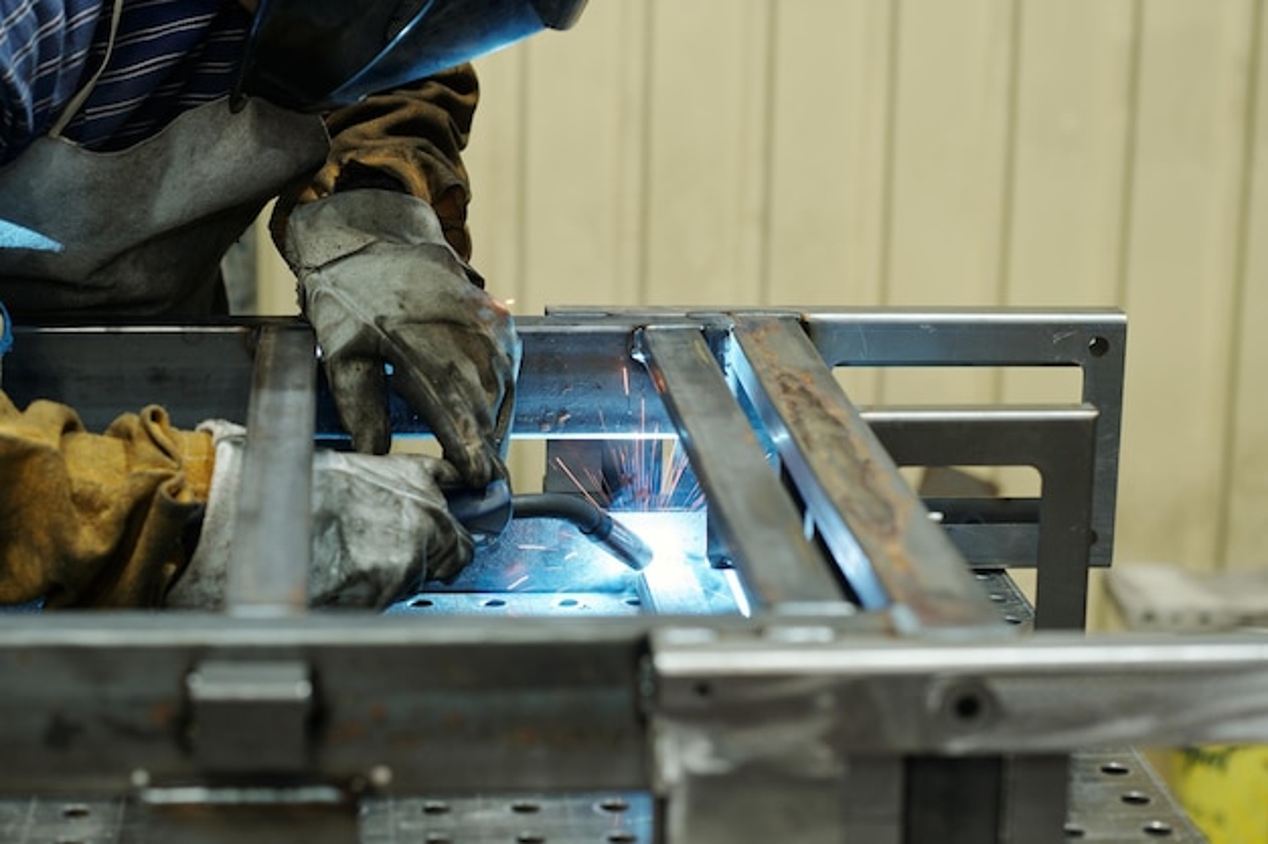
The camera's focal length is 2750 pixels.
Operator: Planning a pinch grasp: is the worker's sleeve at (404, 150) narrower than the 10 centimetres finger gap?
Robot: No.
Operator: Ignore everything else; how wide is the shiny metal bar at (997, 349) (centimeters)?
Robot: 4 centimetres.
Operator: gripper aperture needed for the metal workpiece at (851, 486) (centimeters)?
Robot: 6 centimetres.
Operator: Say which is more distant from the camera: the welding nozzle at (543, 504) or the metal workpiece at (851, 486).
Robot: The welding nozzle.
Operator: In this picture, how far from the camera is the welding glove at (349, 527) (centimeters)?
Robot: 167 centimetres.
